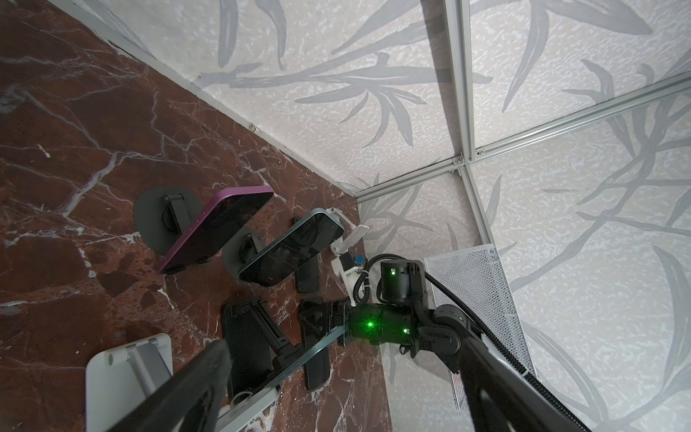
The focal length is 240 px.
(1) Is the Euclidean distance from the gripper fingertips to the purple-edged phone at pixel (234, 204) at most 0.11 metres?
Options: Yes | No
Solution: No
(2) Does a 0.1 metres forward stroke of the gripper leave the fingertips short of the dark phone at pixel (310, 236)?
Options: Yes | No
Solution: Yes
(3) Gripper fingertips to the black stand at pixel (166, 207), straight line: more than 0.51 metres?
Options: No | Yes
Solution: No
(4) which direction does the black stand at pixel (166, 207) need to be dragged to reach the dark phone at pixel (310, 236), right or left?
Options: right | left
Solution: right
